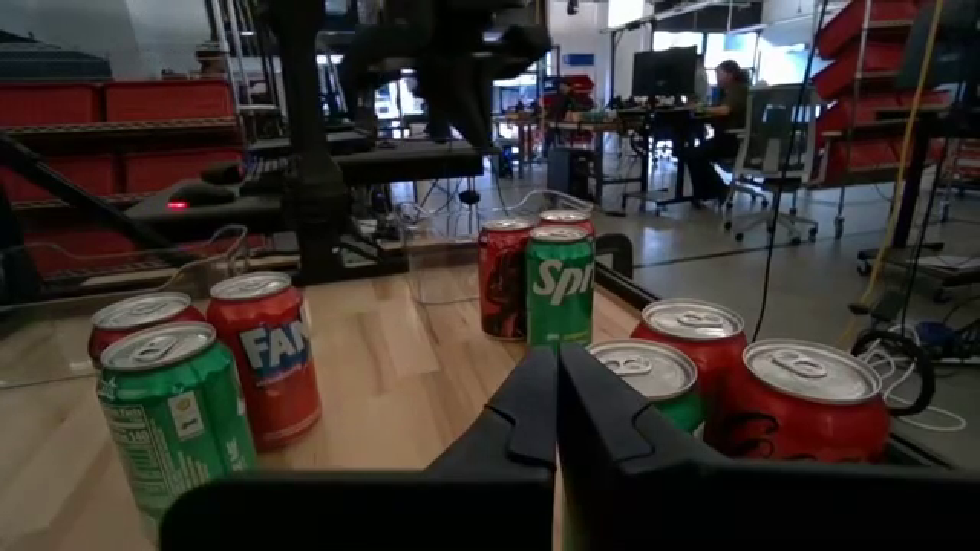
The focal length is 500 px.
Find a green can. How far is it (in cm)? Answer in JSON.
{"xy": [559, 245], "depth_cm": 44.6}
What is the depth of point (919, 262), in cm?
291.5
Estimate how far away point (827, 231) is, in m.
4.00
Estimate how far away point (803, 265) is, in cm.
331.5
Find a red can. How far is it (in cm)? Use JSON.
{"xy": [256, 299], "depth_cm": 34.0}
